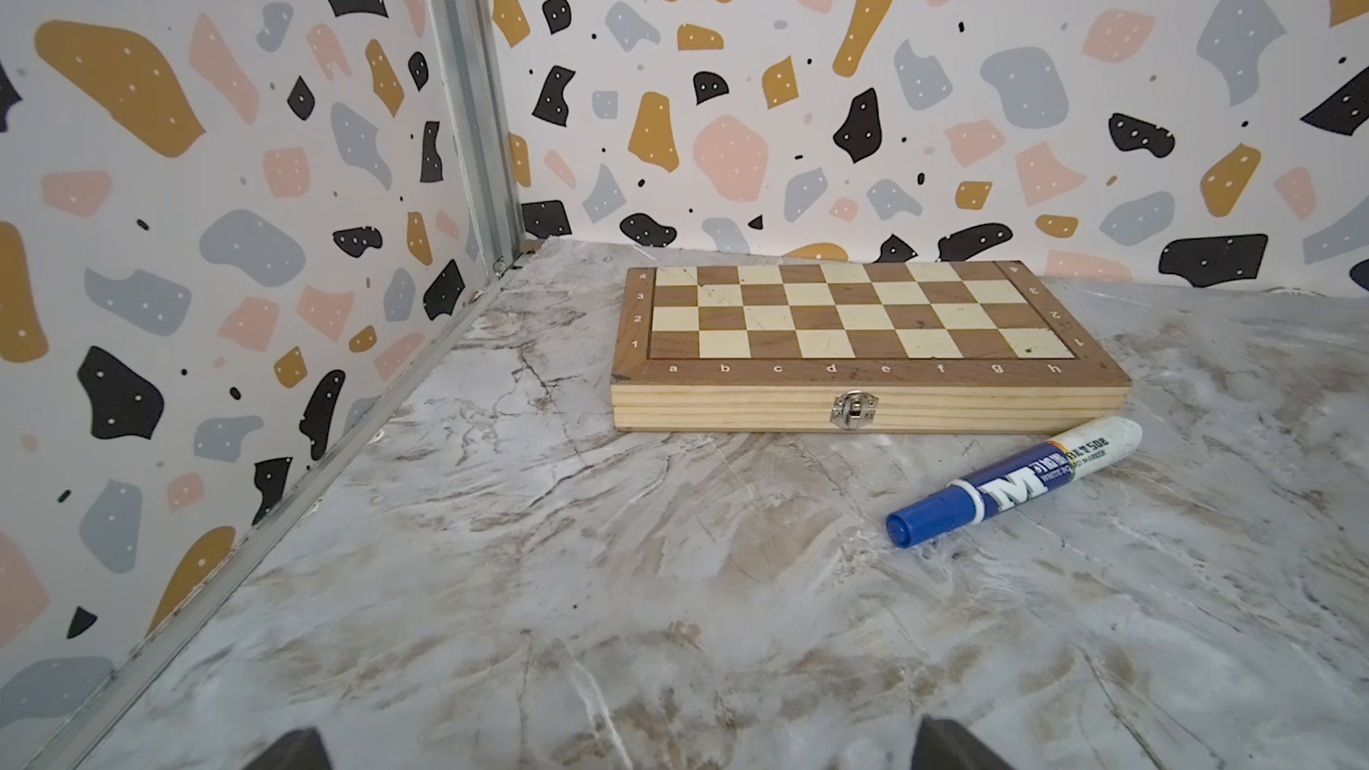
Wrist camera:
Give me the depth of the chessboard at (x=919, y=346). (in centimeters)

29.5 centimeters

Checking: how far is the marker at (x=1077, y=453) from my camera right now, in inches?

9.8 inches

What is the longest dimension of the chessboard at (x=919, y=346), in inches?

9.4 inches

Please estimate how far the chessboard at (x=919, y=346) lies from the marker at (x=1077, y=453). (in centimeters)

7.9 centimeters

